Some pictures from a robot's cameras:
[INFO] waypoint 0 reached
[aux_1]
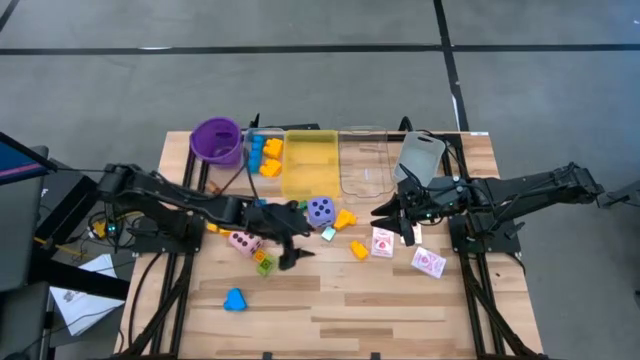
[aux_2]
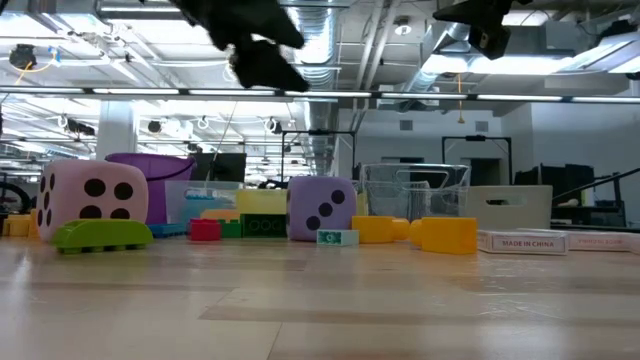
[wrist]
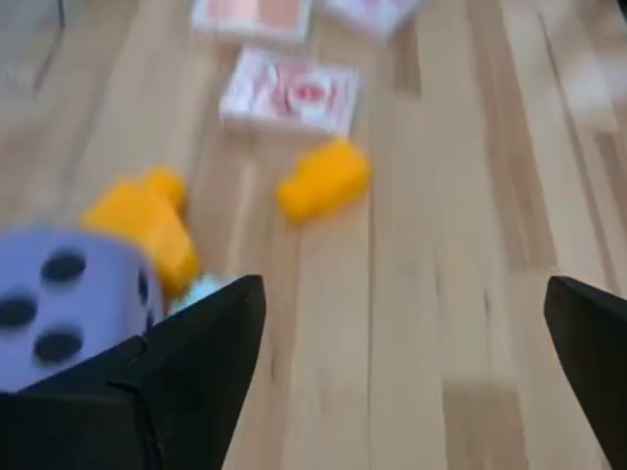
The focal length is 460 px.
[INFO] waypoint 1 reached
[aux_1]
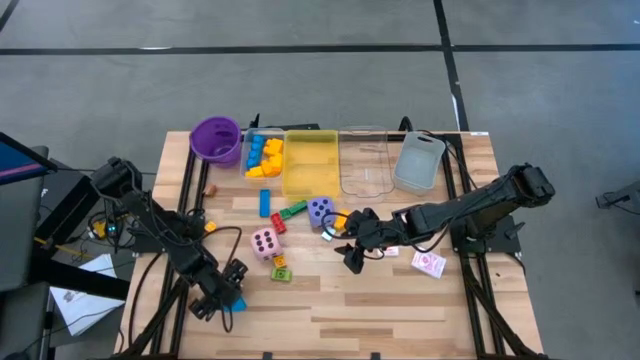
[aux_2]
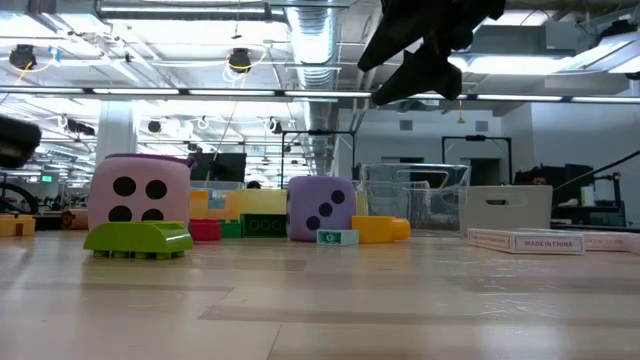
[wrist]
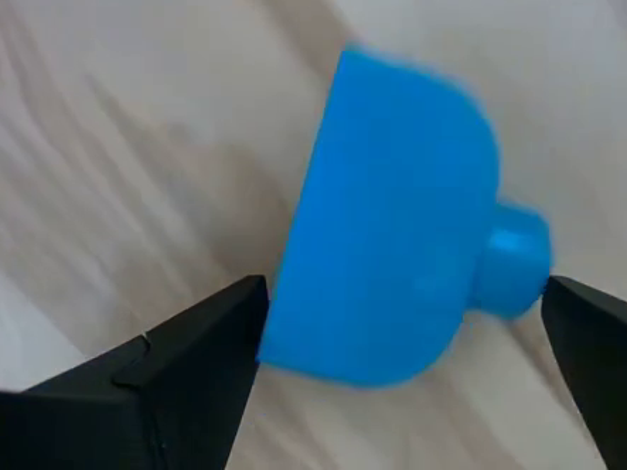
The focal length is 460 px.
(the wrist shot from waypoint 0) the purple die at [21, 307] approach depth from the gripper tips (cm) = 5.8
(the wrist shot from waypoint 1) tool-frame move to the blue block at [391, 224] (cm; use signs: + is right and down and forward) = (-0.6, -2.4, -1.4)
